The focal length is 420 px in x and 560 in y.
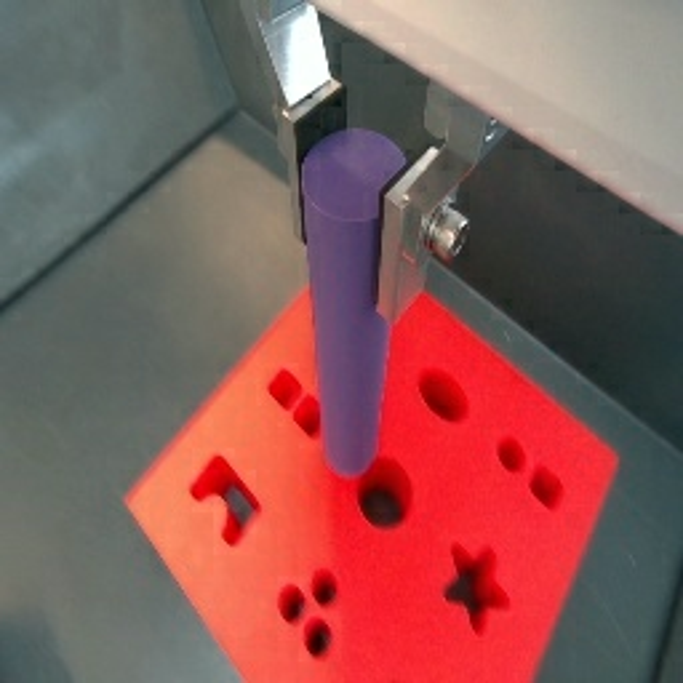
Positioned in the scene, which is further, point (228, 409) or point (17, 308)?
point (17, 308)

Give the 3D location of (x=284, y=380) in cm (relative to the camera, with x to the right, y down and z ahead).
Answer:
(-3.6, 2.1, 30.6)

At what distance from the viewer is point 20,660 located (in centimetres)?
27.0

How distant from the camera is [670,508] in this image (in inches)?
12.19

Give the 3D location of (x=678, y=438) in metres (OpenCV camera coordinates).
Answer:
(0.269, 0.057, 0.322)

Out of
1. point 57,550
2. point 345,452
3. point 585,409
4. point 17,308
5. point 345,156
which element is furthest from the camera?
point 17,308

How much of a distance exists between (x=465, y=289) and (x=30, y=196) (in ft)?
1.358

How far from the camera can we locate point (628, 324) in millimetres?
300

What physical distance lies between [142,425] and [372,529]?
0.199 meters

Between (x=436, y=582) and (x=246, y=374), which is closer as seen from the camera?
(x=436, y=582)

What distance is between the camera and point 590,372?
0.345 m

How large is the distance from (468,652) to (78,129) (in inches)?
18.44

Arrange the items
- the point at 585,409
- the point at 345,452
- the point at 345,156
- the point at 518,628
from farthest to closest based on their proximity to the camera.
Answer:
the point at 585,409
the point at 518,628
the point at 345,452
the point at 345,156

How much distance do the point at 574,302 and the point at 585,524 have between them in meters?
0.129

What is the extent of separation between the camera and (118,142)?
0.429m

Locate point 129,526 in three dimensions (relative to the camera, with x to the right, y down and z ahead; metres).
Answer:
(-0.150, 0.102, 0.303)

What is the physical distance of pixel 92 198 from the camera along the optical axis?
418 millimetres

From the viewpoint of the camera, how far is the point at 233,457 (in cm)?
27.5

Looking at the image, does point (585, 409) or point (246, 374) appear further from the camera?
point (585, 409)

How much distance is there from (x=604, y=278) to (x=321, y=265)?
253mm

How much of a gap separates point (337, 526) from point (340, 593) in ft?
0.094

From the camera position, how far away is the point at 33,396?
1.133 ft

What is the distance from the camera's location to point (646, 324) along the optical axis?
0.291 meters
